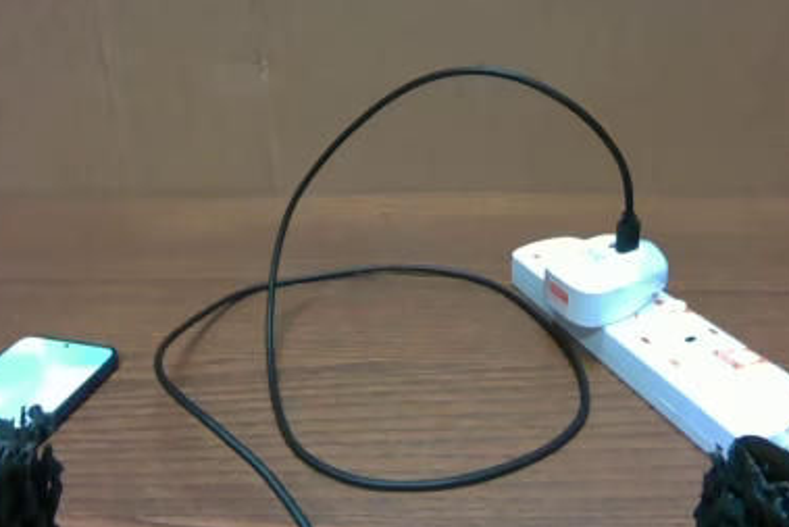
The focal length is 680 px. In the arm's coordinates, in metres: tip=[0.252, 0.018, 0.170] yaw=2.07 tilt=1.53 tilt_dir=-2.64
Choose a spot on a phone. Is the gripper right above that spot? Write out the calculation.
Phone: at (48, 371)
Going straight down, the gripper lands: below the picture
Offset right in the picture ~ -0.216 m
Offset up in the picture ~ 0.245 m
Picture right, in the arm's axes = (cos(yaw), sin(yaw)) = (cos(2.07), sin(2.07)) = (-0.479, 0.878)
Picture up, in the arm's axes = (-sin(yaw), cos(yaw)) = (-0.878, -0.479)
Move = offset right * picture right + offset up * picture up = -0.216 * (-0.479, 0.878) + 0.245 * (-0.878, -0.479) = (-0.112, -0.307) m
Target = tip + move = (0.252, 0.018) + (-0.112, -0.307) = (0.140, -0.289) m
Distance to move = sqrt((-0.112)**2 + (-0.307)**2) = 0.327 m
Lined up (within 0.02 m)? 0.327 >= 0.02, so no
